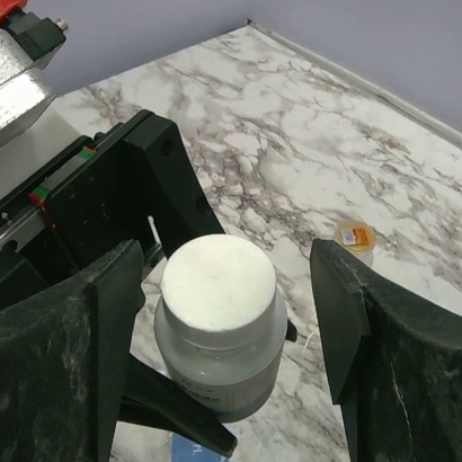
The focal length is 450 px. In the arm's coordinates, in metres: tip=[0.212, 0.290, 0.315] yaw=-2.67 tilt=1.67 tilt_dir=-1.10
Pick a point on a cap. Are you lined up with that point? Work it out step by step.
Cap: pixel (219, 282)
Going straight down, the gripper lands at: (225, 260)
Gap right in the image: about -0.002 m
Gap up in the image: about -0.008 m
Image right, in the arm's axes = (cos(yaw), sin(yaw)) = (cos(-2.67), sin(-2.67)) = (-0.891, -0.454)
Image up, in the arm's axes = (-sin(yaw), cos(yaw)) = (0.454, -0.891)
Move = gap right * image right + gap up * image up = -0.002 * (-0.891, -0.454) + (-0.008) * (0.454, -0.891) = (-0.002, 0.008) m
Target = tip + move = (0.212, 0.290) + (-0.002, 0.008) = (0.210, 0.298) m
Length of the move = sqrt((-0.002)^2 + 0.008^2) = 0.008 m
Lined up (within 0.02 m)? 0.008 < 0.02, so yes
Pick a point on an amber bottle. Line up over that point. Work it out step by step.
Amber bottle: pixel (356, 236)
Going straight down, the gripper lands at: (225, 260)
Gap right in the image: about 0.126 m
Gap up in the image: about 0.173 m
Image right, in the arm's axes = (cos(yaw), sin(yaw)) = (cos(-2.67), sin(-2.67)) = (-0.891, -0.454)
Image up, in the arm's axes = (-sin(yaw), cos(yaw)) = (0.454, -0.891)
Move = gap right * image right + gap up * image up = 0.126 * (-0.891, -0.454) + 0.173 * (0.454, -0.891) = (-0.034, -0.211) m
Target = tip + move = (0.212, 0.290) + (-0.034, -0.211) = (0.178, 0.079) m
Length of the move = sqrt((-0.034)^2 + (-0.211)^2) = 0.214 m
Lined up to begin with (within 0.02 m)? 0.214 >= 0.02, so no
